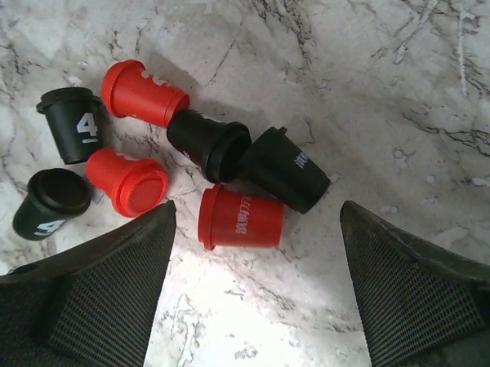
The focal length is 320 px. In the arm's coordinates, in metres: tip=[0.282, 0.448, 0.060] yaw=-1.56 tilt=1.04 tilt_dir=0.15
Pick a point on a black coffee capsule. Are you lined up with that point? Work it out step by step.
Black coffee capsule: at (274, 163)
Where the gripper would land if lowered straight down: (258, 212)
Offset right in the image ≈ 0.009 m
Offset up in the image ≈ 0.025 m
Image right, in the arm's axes = (cos(yaw), sin(yaw)) = (cos(-1.56), sin(-1.56)) = (0.011, -1.000)
Image up, in the arm's axes = (-sin(yaw), cos(yaw)) = (1.000, 0.011)
Move = offset right × image right + offset up × image up = 0.009 × (0.011, -1.000) + 0.025 × (1.000, 0.011) = (0.025, -0.009) m
New position = tip + move = (0.282, 0.448) + (0.025, -0.009) = (0.307, 0.439) m
Length of the move = √(0.025² + (-0.009)²) = 0.027 m
Lined up (within 0.02 m)? 0.027 ≥ 0.02, so no
